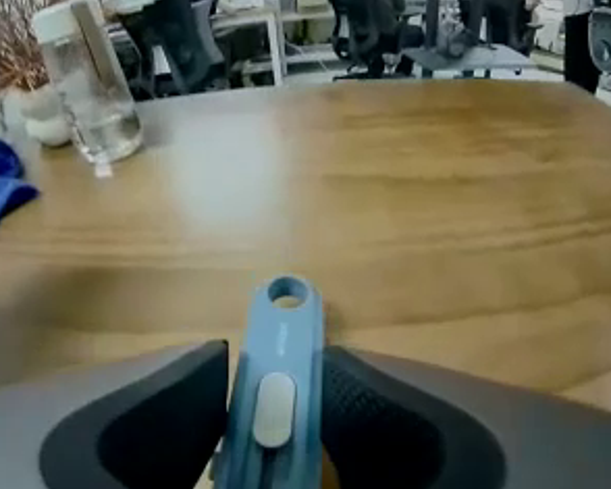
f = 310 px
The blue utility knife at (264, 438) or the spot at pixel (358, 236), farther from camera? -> The spot at pixel (358, 236).
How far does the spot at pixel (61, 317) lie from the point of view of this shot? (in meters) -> 0.147 m.
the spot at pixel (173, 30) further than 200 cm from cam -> Nope.
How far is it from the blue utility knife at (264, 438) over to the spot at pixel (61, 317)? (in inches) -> 5.3 in.
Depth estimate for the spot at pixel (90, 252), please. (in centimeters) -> 18.3 cm.
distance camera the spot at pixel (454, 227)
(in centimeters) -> 17.8 cm.
